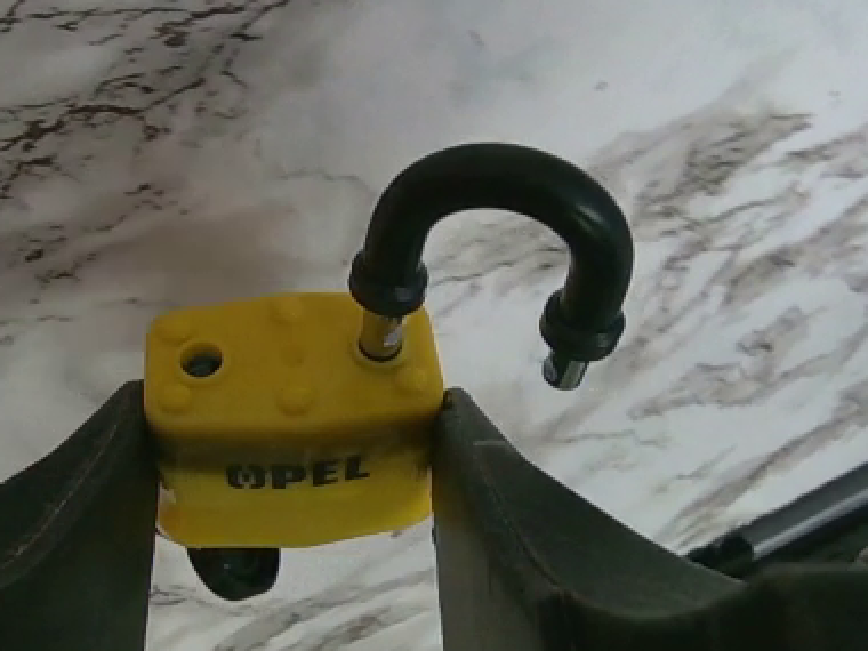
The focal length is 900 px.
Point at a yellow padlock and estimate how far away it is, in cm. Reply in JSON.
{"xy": [291, 437], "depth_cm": 12.7}
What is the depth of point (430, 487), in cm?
13.8
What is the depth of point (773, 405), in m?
0.32
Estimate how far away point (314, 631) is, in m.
0.27
